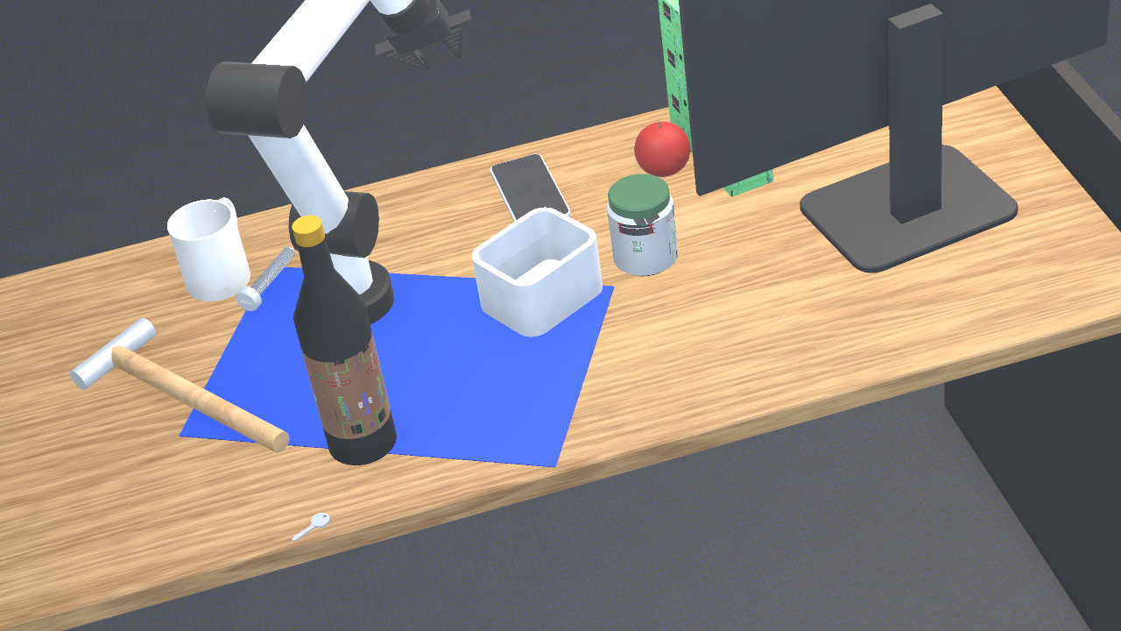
Input: What's the distance to the bottle seen at (340, 355) from the camera position in m? Round it. Answer in a sentence.
Output: The distance from the camera to the bottle seen at (340, 355) is 2.0 m.
Input: Is the spot at (92, 253) nearer to the point the photo was taken from than the hammer seen at (172, 385)?
Output: No
Input: Say which is more distant from the camera: the bin seen at (530, 259) or the spot at (145, 117). Answer in a sentence.
Output: Comparing the spot at (145, 117) and the bin seen at (530, 259), the more distant object is the spot at (145, 117).
